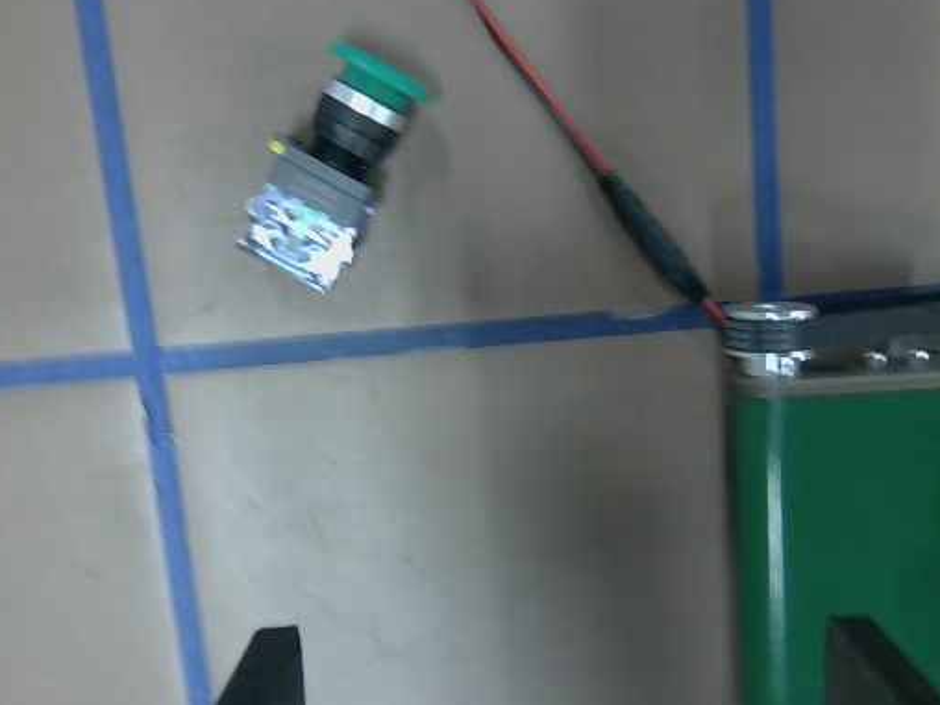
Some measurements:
How far above or below the gripper's pointing line is the green cap in the wrist camera image?
A: 128 mm up
B: 128 mm down
A

Operator question: is the green cap on the right of the gripper?
A: No
B: Yes
A

Advance the TCP 70 mm along its approach direction: would it remain short of the green cap?
A: Yes
B: No
A

